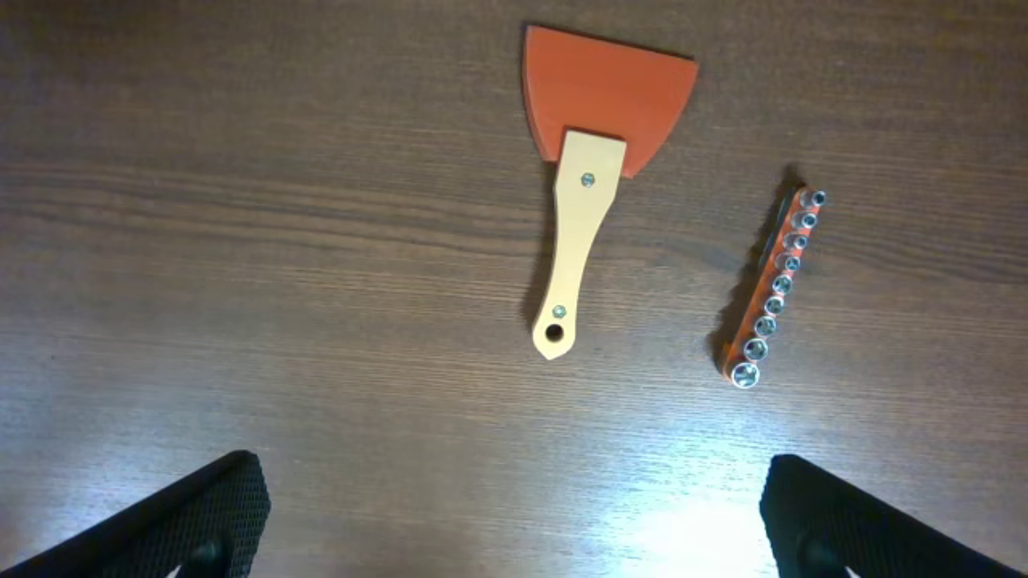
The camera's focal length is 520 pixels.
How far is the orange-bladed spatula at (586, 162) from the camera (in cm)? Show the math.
Physical size ≈ 18.0 cm
Endpoints: (545, 354), (613, 44)
Size in the image = √((613 − 545)² + (354 − 44)²) = 317 px
Distance = focal length × physical size / size in the image = 520 × 18.0 / 317 = 29.5 cm
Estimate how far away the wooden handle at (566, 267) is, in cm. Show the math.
Physical size ≈ 12.7 cm
Endpoints: (546, 357), (596, 137)
Size in the image = √((596 − 546)² + (357 − 137)²) = 226 px
Distance = focal length × physical size / size in the image = 520 × 12.7 / 226 = 29.2 cm
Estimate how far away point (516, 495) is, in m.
0.33
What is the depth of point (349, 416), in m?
0.33
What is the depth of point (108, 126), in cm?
30.5
